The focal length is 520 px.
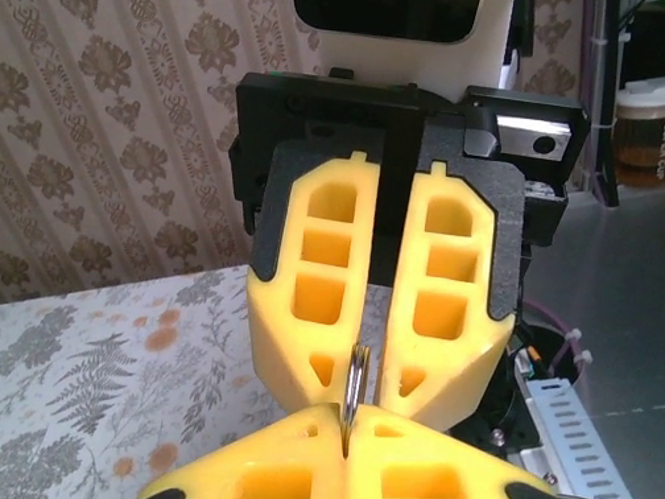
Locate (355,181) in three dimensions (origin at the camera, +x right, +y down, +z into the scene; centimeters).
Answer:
(0.5, -1.6, 12.2)

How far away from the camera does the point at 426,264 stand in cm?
11.2

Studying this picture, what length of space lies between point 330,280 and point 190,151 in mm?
650

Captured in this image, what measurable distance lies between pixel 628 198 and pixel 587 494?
0.458m

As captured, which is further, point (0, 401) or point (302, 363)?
point (0, 401)

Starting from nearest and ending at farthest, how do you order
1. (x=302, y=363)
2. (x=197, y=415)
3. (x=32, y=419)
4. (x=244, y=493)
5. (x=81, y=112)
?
(x=244, y=493) < (x=302, y=363) < (x=197, y=415) < (x=32, y=419) < (x=81, y=112)

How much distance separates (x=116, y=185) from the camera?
741 mm

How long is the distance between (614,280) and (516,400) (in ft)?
0.720

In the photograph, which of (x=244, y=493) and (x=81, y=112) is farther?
(x=81, y=112)

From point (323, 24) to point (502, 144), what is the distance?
6.0 centimetres

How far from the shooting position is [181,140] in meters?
0.704

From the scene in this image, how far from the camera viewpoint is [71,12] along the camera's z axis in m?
0.613

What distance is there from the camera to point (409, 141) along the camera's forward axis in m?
0.139

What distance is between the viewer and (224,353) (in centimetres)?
60.1

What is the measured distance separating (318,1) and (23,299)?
0.909 metres

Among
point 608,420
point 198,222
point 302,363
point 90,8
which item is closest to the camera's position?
point 302,363

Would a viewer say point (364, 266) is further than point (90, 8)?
No

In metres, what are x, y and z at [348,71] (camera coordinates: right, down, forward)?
(0.005, -0.053, 0.152)

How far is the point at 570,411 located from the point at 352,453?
17.84 inches

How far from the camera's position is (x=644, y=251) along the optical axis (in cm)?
61.2

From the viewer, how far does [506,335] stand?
0.106 m

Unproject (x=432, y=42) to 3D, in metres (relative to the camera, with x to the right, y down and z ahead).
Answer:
(0.025, -0.051, 0.125)

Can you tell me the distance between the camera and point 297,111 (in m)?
0.140
